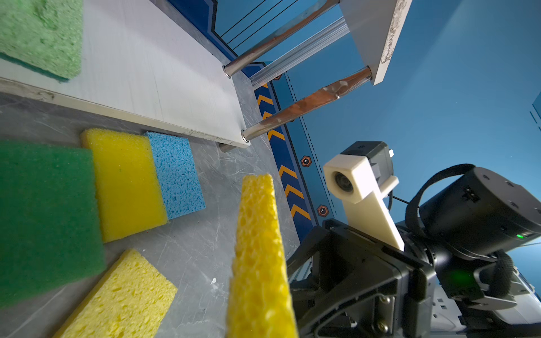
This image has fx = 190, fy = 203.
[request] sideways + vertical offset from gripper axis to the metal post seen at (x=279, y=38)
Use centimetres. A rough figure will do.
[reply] right 4 / up 13
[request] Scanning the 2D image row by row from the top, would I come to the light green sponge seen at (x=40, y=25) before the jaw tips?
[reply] yes
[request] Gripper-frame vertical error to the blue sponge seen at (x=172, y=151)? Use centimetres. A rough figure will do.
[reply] down 3
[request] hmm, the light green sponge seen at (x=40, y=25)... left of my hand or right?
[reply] left
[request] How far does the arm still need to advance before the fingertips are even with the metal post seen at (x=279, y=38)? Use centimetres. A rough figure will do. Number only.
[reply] 40
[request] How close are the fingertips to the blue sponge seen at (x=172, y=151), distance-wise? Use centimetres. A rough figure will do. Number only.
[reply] 26
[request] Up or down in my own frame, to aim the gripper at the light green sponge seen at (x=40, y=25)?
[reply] up
